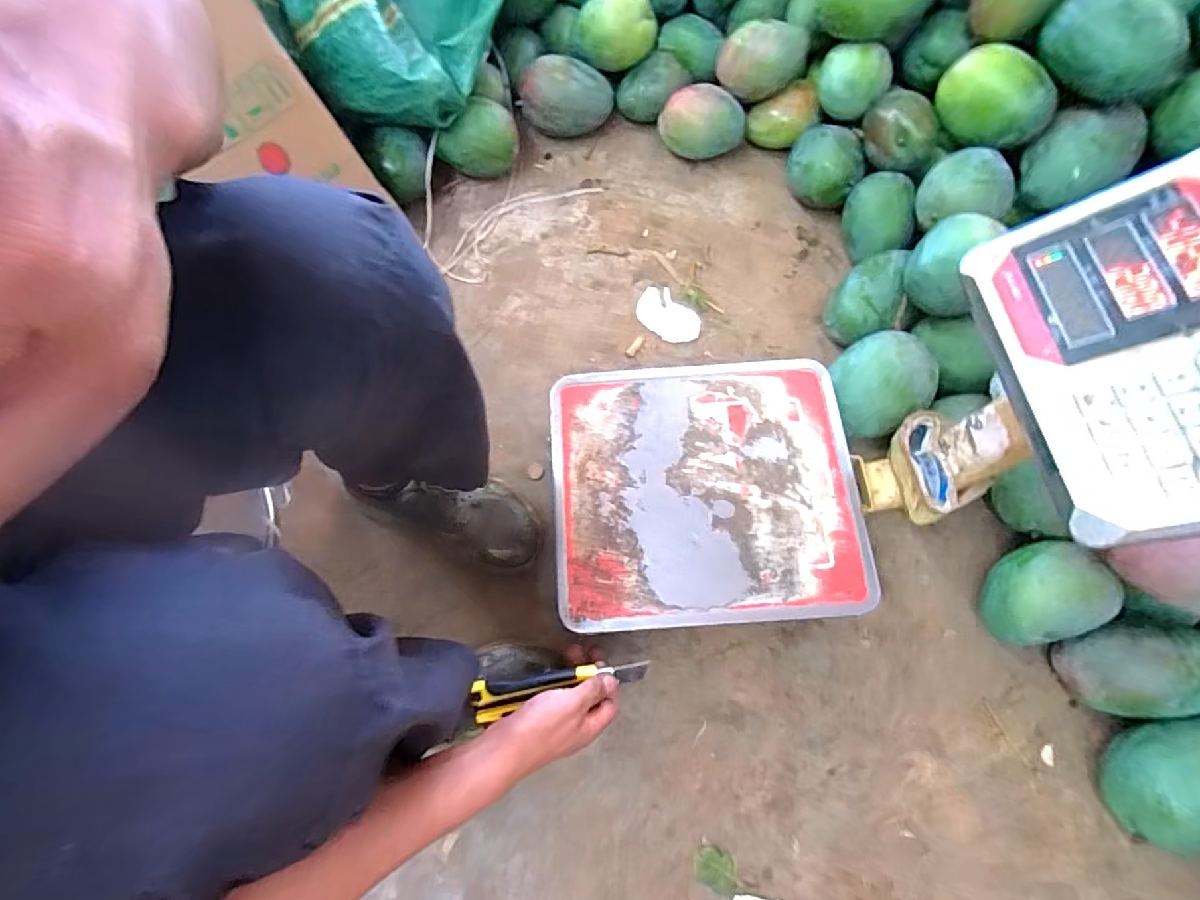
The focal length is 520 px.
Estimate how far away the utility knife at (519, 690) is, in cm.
51.0
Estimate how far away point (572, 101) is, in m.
0.819
